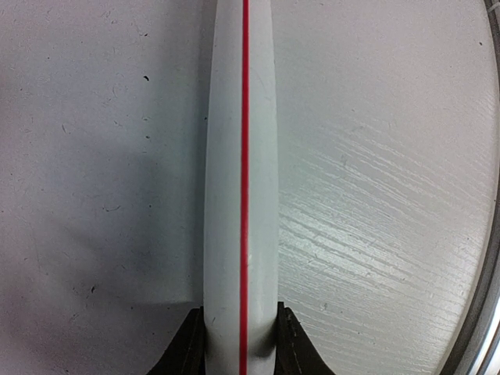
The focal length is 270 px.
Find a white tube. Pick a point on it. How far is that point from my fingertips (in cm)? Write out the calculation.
Where the fingertips would meet: pixel (244, 317), depth ≈ 9.4 cm
White tube: pixel (226, 211), depth ≈ 7.9 cm
Forward = object depth - fingertip depth = 7.9 - 9.4 = -1.5 cm
Right of the fingertips ≈ -0.5 cm
Down from the fingertips ≈ -4.3 cm
Total distance = √(forward² + right² + down²) = √((-1.5)² + (-0.5)² + (-4.3)²) = 4.6 cm
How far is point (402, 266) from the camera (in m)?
0.101
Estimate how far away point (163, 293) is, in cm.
9.6
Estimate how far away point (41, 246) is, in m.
0.096
